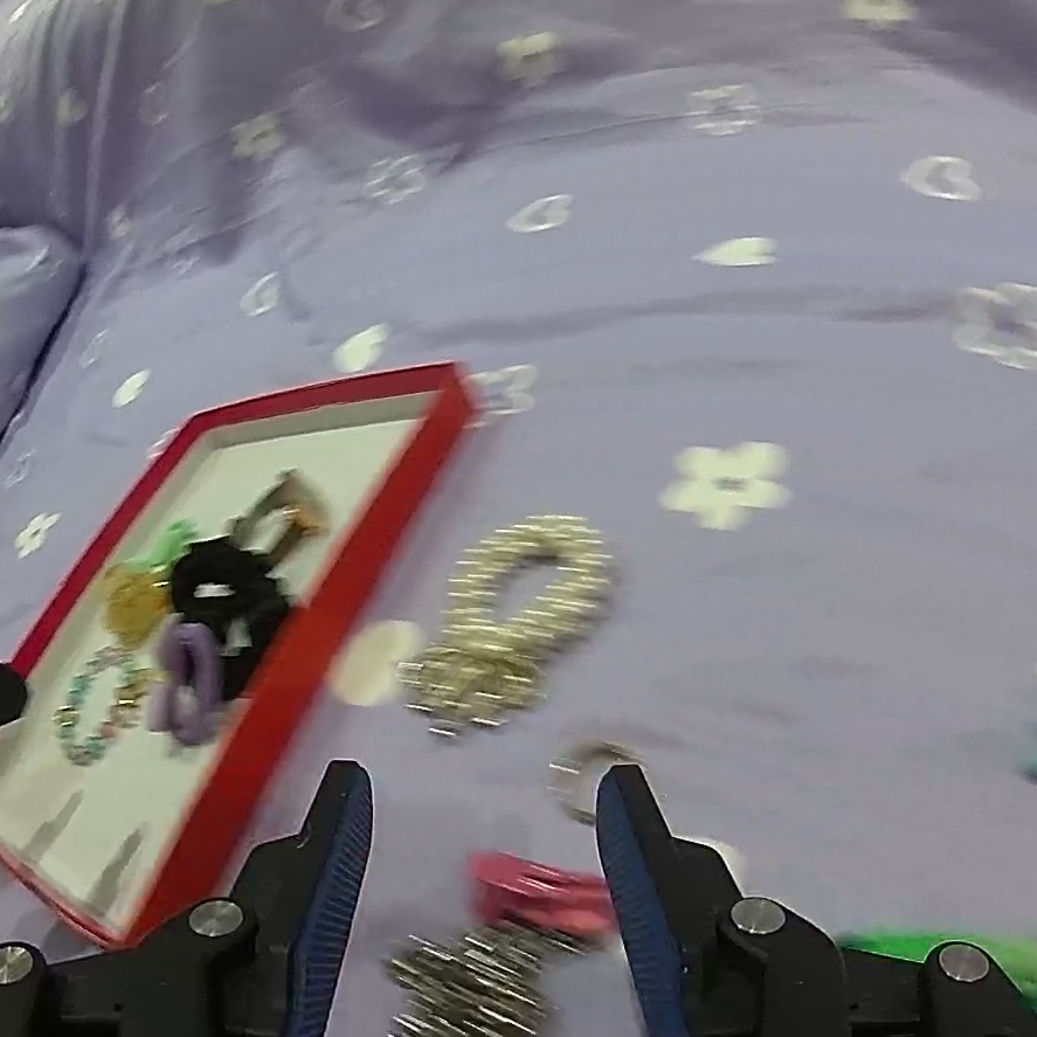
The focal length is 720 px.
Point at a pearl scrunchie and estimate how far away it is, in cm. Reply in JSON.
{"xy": [532, 589], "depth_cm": 25.2}
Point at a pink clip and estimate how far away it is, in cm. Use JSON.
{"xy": [538, 887], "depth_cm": 17.0}
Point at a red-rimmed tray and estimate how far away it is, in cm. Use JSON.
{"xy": [345, 589], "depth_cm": 27.0}
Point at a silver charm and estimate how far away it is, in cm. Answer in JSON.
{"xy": [468, 999], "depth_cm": 16.4}
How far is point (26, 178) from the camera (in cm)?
62.2
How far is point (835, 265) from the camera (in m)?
0.281
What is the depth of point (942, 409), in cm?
21.8
